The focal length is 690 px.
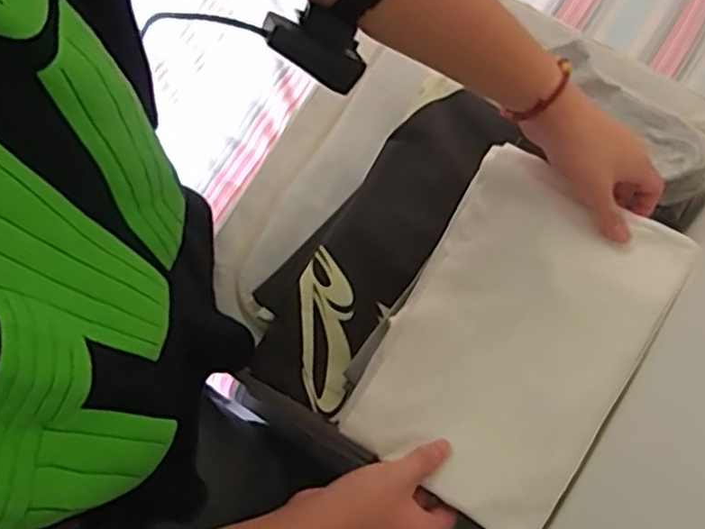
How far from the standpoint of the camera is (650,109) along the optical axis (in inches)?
25.62

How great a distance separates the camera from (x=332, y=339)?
25.02 inches

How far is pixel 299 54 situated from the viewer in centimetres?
47.4

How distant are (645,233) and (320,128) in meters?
0.341

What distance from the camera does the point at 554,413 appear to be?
522mm

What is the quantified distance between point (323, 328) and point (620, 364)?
0.263 m

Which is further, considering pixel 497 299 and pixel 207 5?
pixel 207 5

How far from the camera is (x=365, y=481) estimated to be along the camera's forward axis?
0.495m

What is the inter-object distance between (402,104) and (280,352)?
10.70 inches

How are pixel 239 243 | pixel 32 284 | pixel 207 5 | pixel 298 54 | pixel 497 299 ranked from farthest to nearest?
pixel 207 5
pixel 239 243
pixel 497 299
pixel 298 54
pixel 32 284

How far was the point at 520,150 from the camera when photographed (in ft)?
1.967

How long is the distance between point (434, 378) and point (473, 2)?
283 mm

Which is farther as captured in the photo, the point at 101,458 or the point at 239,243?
the point at 239,243

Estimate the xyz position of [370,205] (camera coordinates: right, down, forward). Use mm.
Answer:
(17, -55, 654)

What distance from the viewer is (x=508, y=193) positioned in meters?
0.581

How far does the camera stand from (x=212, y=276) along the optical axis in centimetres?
68.8

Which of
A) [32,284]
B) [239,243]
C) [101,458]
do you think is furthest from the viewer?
[239,243]

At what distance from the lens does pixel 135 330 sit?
1.392ft

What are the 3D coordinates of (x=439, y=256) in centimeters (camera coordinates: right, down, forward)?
(7.7, -0.7, 59.9)

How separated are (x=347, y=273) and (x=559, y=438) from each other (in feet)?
0.788

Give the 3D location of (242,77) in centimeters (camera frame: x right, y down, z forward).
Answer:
(-17.4, -29.8, 113.4)

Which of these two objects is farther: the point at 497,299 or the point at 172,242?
the point at 497,299

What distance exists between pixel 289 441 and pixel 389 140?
55.8cm
